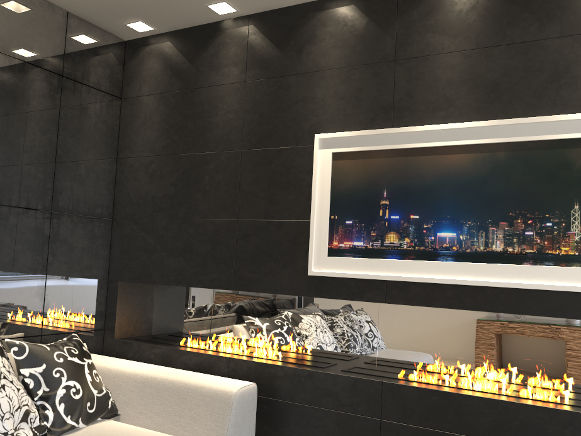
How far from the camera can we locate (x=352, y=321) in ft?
11.2

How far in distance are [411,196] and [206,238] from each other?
4.37 ft

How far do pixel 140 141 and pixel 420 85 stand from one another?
1.98 metres

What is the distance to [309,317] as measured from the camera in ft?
11.6

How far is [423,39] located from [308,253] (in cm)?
130

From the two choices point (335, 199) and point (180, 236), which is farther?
point (180, 236)

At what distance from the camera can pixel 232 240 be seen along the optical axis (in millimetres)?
3432

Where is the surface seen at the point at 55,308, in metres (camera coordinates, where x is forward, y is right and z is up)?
(3.53, -1.50, -0.58)

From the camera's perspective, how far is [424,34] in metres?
2.98

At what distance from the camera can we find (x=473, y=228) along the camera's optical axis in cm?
275

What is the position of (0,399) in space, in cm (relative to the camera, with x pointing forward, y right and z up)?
(238, -125, -79)

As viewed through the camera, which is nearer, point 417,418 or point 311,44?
point 417,418

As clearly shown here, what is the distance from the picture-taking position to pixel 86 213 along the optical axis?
374 cm

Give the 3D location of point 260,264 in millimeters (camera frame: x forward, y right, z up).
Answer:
(3320, -180, -278)

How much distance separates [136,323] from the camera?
4.01 metres

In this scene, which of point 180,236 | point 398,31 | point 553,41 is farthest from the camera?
point 180,236

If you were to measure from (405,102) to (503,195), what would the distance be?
2.34ft

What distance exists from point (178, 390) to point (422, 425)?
129 centimetres

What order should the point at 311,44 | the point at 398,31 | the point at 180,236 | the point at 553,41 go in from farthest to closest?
the point at 180,236
the point at 311,44
the point at 398,31
the point at 553,41

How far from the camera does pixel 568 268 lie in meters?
2.52

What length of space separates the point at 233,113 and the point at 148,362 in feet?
5.64

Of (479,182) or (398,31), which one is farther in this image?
(398,31)

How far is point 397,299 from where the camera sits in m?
2.90
